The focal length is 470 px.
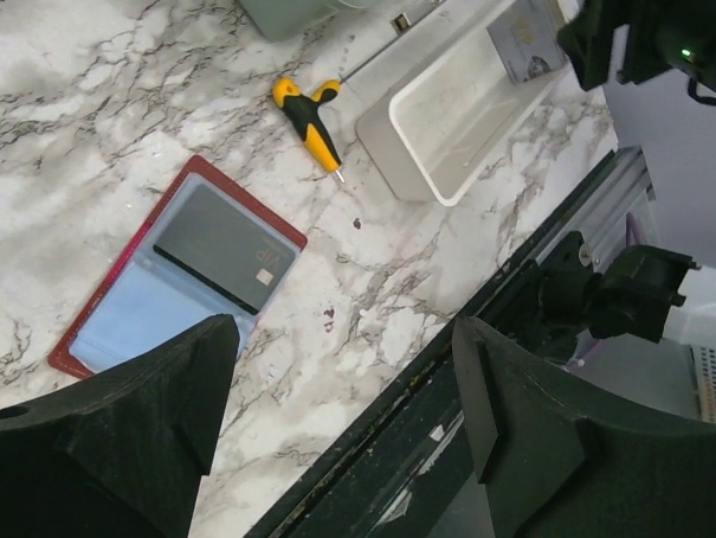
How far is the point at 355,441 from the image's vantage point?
407 millimetres

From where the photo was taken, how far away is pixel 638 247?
464 millimetres

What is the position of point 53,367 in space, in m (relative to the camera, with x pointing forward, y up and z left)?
(0.275, -0.059, 0.180)

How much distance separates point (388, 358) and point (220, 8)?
1.011 ft

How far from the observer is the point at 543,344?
545mm

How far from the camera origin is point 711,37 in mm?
283

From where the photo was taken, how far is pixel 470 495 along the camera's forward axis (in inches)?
19.12

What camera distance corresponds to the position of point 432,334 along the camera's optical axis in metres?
0.45

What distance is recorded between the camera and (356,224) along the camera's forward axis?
15.67 inches

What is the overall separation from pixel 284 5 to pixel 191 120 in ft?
0.32

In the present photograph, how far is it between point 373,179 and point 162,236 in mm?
186

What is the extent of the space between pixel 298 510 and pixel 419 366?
164 mm

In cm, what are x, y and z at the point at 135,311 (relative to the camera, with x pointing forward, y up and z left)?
(29.0, -2.6, 13.9)

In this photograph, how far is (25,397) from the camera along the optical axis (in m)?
0.27

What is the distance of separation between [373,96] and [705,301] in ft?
1.13

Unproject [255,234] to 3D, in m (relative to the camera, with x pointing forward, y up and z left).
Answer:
(0.329, 0.025, 0.073)

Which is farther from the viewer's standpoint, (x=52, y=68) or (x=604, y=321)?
(x=604, y=321)

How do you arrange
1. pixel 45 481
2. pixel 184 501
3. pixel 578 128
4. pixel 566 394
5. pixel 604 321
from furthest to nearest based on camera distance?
pixel 578 128
pixel 604 321
pixel 184 501
pixel 566 394
pixel 45 481

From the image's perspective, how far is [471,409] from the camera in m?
0.13

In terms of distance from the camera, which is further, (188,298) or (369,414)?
(369,414)

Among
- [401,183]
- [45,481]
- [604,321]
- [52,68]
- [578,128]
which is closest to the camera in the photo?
[45,481]

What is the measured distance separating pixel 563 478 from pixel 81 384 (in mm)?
89
